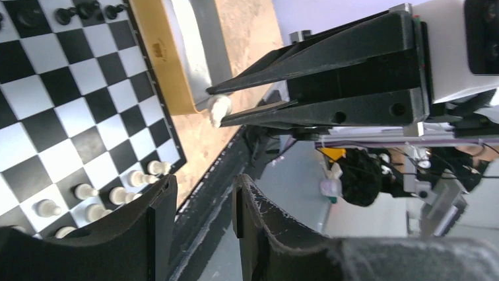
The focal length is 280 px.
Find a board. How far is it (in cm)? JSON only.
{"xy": [55, 116], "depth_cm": 26.6}
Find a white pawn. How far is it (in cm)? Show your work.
Pixel: (49, 209)
Endpoints: (37, 208), (60, 208)
Apparent size = 60 − 37 = 23 px
Physical size ≈ 2.0 cm
Depth = focal length × physical size / apparent size = 280 × 2.0 / 23 = 24.3 cm
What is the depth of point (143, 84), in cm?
35.4
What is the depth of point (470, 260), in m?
0.032
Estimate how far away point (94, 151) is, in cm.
29.7
